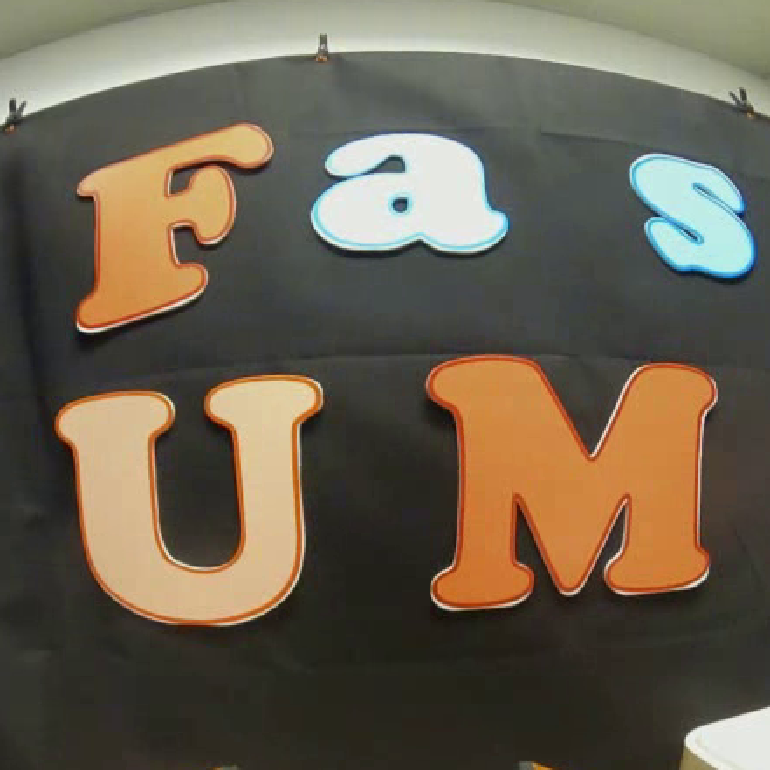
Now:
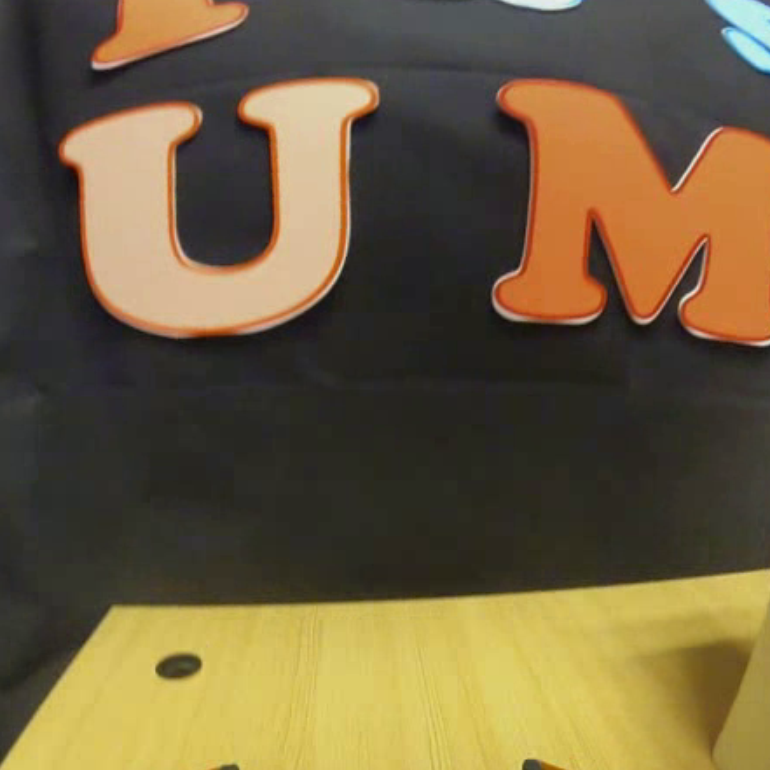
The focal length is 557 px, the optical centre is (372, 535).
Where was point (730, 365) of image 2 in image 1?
[660, 609]
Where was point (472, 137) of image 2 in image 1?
[406, 429]
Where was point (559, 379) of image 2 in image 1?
[497, 648]
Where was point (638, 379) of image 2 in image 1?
[572, 637]
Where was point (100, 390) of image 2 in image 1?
[102, 654]
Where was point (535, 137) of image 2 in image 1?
[461, 426]
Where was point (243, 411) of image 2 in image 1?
[223, 683]
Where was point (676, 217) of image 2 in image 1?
[596, 484]
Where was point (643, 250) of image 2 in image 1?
[566, 526]
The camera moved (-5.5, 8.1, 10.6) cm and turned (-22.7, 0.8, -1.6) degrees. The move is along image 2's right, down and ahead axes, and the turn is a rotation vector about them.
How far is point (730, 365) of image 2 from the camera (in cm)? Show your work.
In image 1: (660, 609)
Lens distortion: too large to triangulate
Estimated depth ≈ 51.4 cm
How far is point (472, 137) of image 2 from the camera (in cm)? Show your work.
In image 1: (406, 429)
Lens distortion: too large to triangulate
Estimated depth ≈ 37.7 cm
